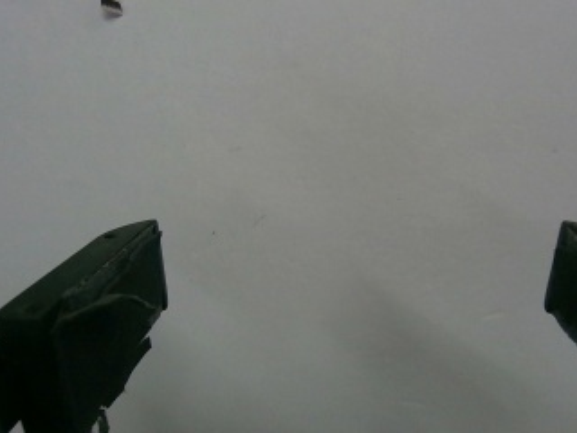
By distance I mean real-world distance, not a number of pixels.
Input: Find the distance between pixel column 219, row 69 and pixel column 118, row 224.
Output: around 9.3 centimetres
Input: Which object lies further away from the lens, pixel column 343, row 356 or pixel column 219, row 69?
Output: pixel column 219, row 69
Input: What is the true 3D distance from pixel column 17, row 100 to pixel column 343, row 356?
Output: around 20.6 centimetres
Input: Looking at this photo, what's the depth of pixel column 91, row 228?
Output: around 17.5 centimetres
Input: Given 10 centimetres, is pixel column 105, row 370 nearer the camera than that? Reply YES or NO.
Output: YES
